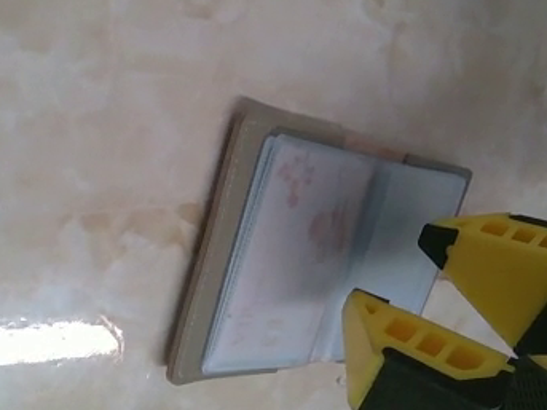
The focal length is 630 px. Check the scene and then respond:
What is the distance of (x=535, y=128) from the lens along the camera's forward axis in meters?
0.371

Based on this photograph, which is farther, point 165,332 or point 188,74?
point 165,332

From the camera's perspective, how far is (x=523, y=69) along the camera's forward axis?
34.3cm

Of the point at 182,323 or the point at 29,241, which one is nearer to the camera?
the point at 29,241

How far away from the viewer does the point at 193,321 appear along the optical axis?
23.5 centimetres

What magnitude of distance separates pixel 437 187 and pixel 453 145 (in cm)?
2.7

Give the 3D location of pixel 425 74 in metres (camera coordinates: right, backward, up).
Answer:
(0.068, -0.288, 0.059)

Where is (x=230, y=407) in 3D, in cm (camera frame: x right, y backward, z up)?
(-1.9, -27.1, -8.5)

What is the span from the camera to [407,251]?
307mm

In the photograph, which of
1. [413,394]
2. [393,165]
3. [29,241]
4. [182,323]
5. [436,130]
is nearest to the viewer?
[29,241]

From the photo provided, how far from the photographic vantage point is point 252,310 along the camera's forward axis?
24.9 cm

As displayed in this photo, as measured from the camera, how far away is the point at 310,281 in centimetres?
26.6

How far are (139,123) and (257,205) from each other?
0.058 m

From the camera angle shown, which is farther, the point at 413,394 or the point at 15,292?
the point at 413,394

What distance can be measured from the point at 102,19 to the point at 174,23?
25mm

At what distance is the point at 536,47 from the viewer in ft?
1.131

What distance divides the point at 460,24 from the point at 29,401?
24.0 cm

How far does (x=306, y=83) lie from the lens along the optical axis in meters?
0.241

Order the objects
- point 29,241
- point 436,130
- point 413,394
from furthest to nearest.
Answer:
point 436,130, point 413,394, point 29,241

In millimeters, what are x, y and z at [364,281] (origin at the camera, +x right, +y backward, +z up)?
(40, -291, -34)

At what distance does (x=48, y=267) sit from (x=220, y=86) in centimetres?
8.3

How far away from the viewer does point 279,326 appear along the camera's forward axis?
262 millimetres

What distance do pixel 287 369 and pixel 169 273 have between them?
9.0 centimetres
